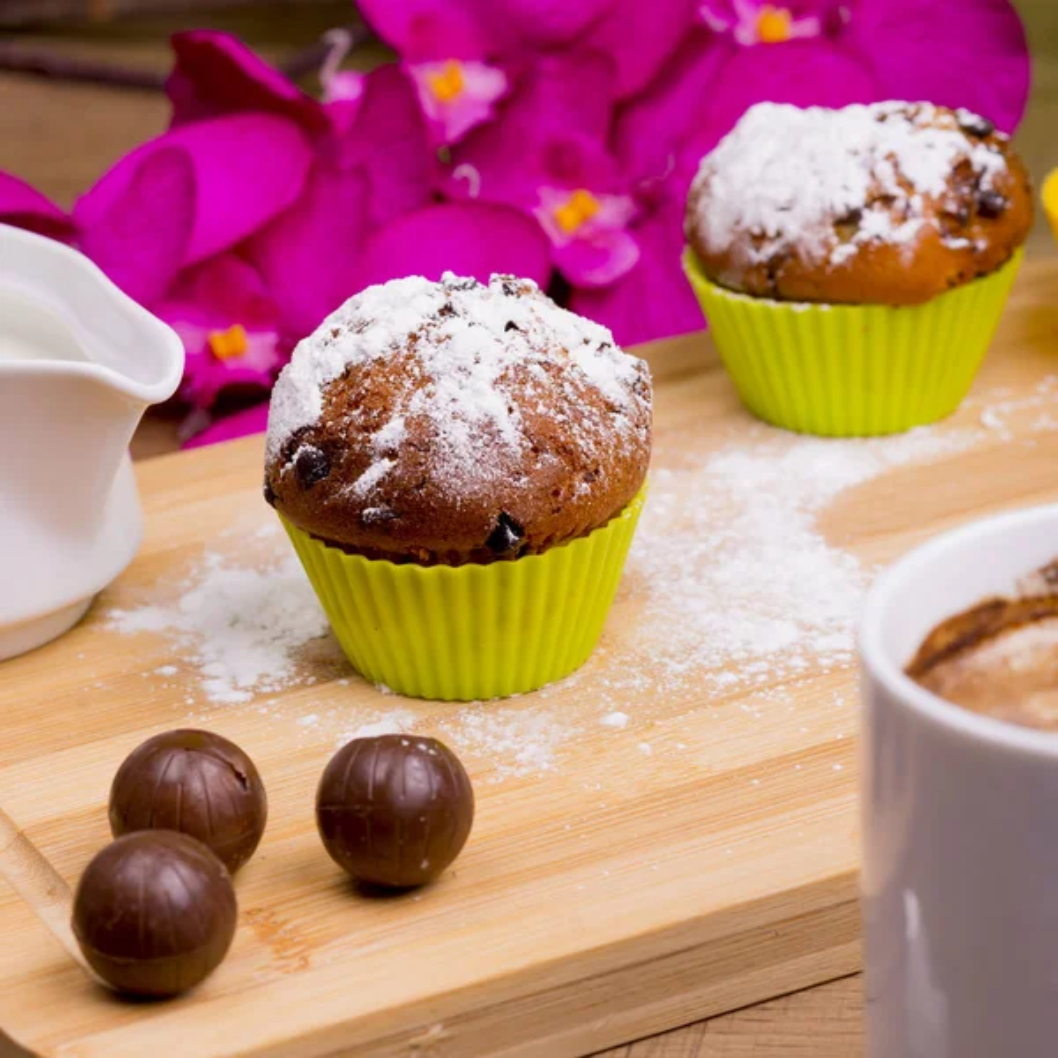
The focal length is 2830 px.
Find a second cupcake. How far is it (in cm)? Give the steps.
Position in the image: (459, 480)
Edges: (441, 283), (484, 695)
Span in the image = √((484 - 441)² + (695 - 283)²) = 414 px
True span ≈ 7.7 cm
Distance = focal length × true span / span in the image = 2830 × 7.7 / 414 = 52.6 cm
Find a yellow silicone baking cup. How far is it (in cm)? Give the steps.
Position in the image: (471, 612)
Edges: (330, 623), (612, 602)
Span in the image = √((612 - 330)² + (623 - 602)²) = 283 px
True span ≈ 5.3 cm
Distance = focal length × true span / span in the image = 2830 × 5.3 / 283 = 53.0 cm
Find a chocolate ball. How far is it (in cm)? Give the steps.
Position in the image: (154, 914)
Edges: (131, 993), (178, 834)
Span in the image = √((178 - 131)² + (993 - 834)²) = 166 px
True span ≈ 2.6 cm
Distance = focal length × true span / span in the image = 2830 × 2.6 / 166 = 44.3 cm
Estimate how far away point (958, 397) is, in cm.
64.0
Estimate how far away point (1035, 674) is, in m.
0.407
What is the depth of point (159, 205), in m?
0.629
